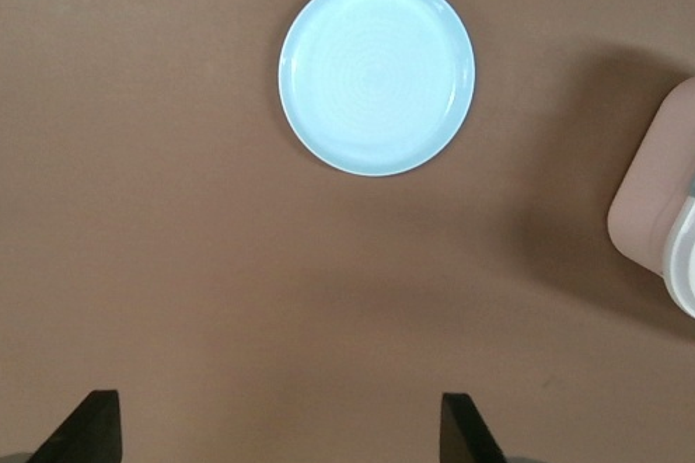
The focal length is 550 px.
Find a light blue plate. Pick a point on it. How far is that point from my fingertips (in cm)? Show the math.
Where the fingertips would meet: at (280, 423), depth ≈ 16.4 cm
Light blue plate: at (376, 65), depth ≈ 52.4 cm
Ahead = object depth − fingertip depth = 52.4 − 16.4 = 36.0 cm
Right of the fingertips ≈ 7.0 cm
Down from the fingertips ≈ -20.9 cm
Straight-line distance = √(ahead² + right² + down²) = √(36.0² + 7.0² + (-20.9)²) = 42.2 cm
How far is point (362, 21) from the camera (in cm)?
51.4
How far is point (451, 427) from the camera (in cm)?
13.9
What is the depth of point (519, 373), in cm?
60.5
